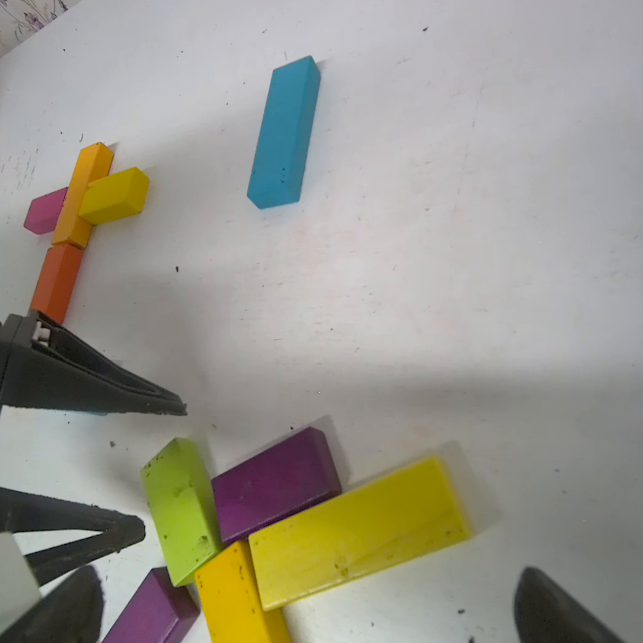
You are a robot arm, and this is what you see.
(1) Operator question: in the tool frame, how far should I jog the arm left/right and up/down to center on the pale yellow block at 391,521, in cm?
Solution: 3.4 centimetres to the right / 3.5 centimetres down
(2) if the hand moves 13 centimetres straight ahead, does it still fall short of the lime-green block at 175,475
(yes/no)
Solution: No
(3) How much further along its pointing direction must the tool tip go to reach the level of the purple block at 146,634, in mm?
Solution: 58 millimetres
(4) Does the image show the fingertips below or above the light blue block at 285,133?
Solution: Below
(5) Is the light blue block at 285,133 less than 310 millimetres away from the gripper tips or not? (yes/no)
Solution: Yes
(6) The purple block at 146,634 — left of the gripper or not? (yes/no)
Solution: Yes
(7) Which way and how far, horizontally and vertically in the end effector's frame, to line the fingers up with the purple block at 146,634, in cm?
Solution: 7.4 centimetres to the left / 11.2 centimetres down
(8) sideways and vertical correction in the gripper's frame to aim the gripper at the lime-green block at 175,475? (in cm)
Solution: 6.4 centimetres to the left / 5.9 centimetres down
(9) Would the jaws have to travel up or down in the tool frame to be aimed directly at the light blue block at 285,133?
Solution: Up
